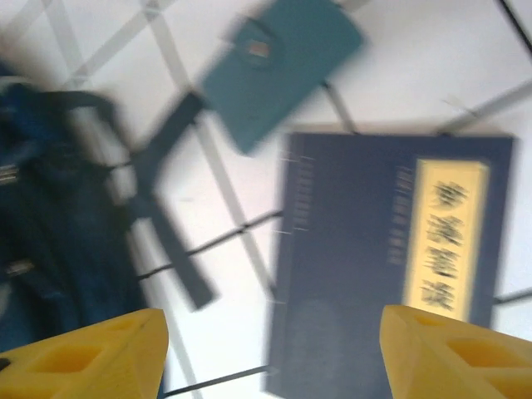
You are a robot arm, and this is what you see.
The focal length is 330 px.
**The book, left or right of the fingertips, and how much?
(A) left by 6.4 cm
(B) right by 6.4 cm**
B

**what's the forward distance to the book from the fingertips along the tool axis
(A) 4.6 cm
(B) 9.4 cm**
B

